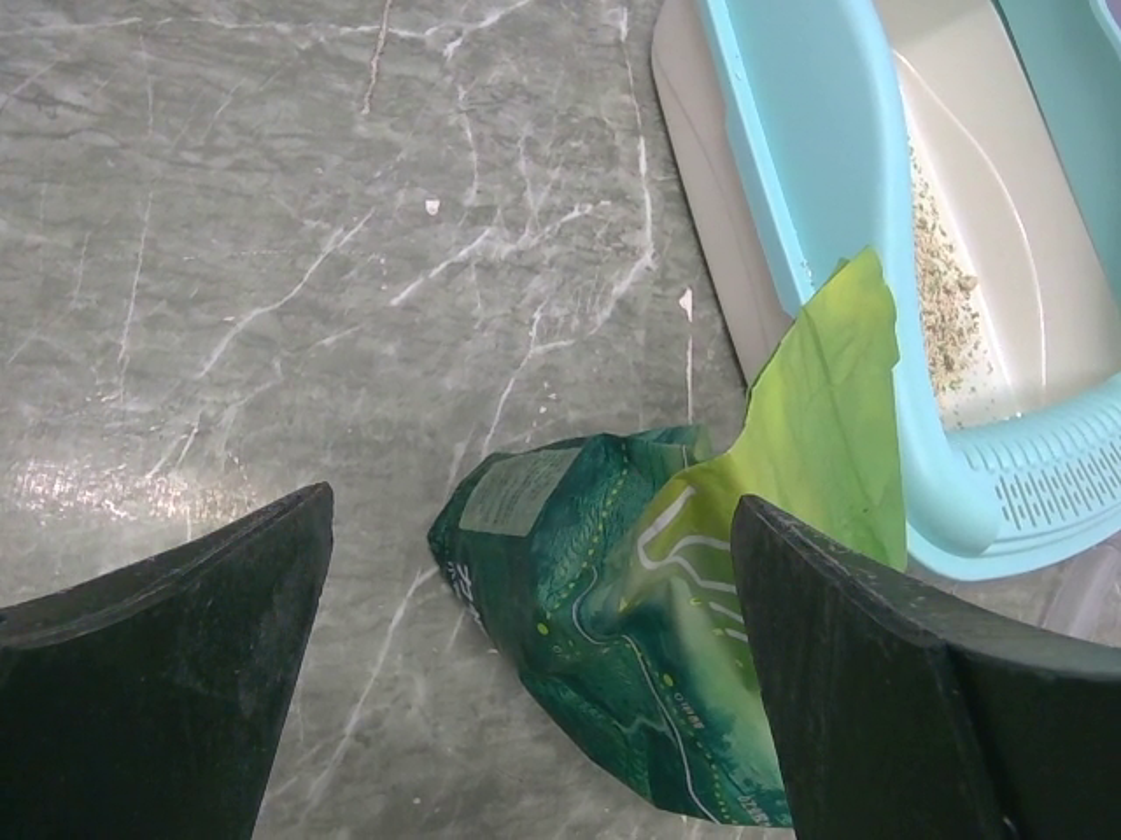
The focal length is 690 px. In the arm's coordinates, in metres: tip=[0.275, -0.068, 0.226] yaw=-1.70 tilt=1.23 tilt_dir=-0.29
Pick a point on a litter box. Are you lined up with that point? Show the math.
Litter box: pixel (843, 126)
Going straight down, the gripper lands at: (361, 581)
Offset right in the image: about 0.197 m
Offset up in the image: about 0.229 m
Image right, in the arm's axes = (cos(yaw), sin(yaw)) = (cos(-1.70), sin(-1.70)) = (-0.129, -0.992)
Image up, in the arm's axes = (-sin(yaw), cos(yaw)) = (0.992, -0.129)
Move = offset right * image right + offset up * image up = 0.197 * (-0.129, -0.992) + 0.229 * (0.992, -0.129) = (0.202, -0.225) m
Target = tip + move = (0.275, -0.068) + (0.202, -0.225) = (0.477, -0.293) m
Length of the move = sqrt(0.202^2 + (-0.225)^2) = 0.302 m
Lined up (within 0.02 m)? 0.302 >= 0.02, so no
